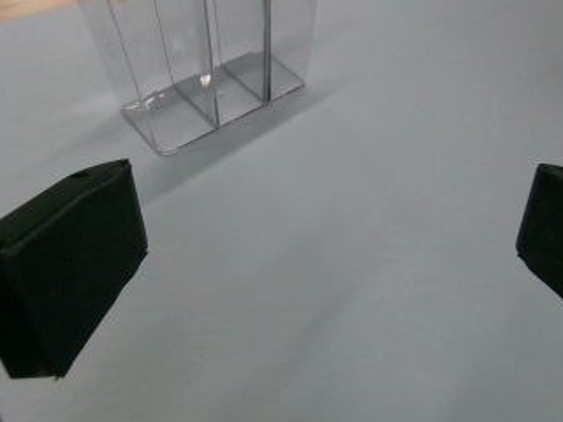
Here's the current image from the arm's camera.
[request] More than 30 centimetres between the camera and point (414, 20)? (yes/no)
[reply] yes
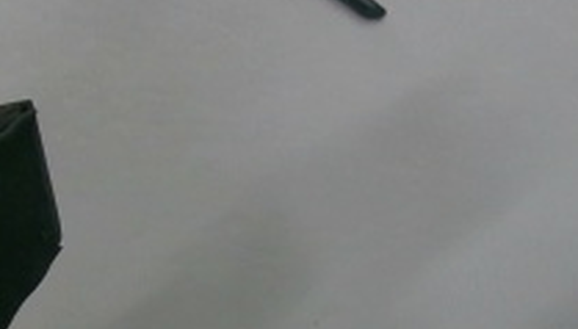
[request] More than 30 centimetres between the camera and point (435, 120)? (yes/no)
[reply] no
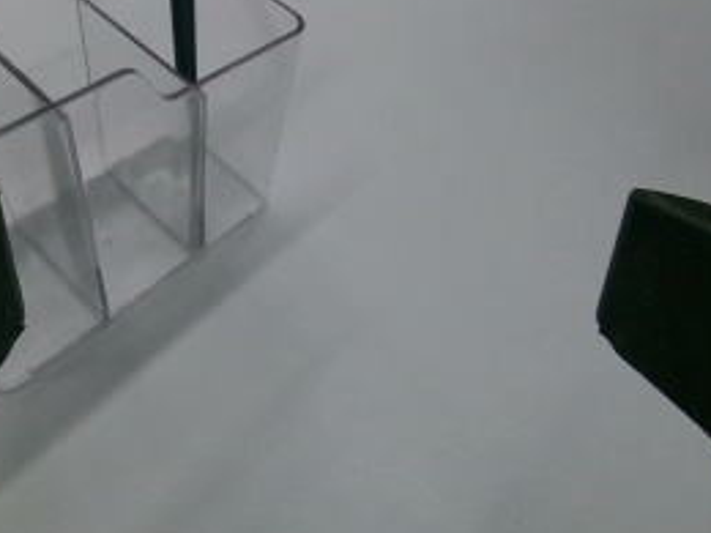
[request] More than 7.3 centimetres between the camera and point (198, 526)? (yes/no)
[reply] yes
